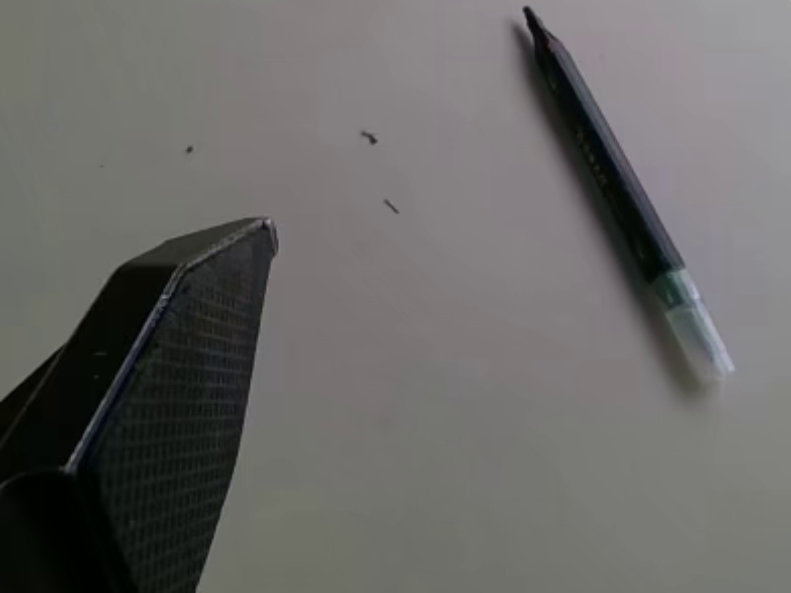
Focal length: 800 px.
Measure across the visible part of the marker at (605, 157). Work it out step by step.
True size ≈ 13.4 cm
Opposite edges: (529, 9), (719, 378)
Size in the image = √((719 − 529)² + (378 − 9)²) = 415 px
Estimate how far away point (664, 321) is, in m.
0.224
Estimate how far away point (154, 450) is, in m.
0.066
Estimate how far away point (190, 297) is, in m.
0.075
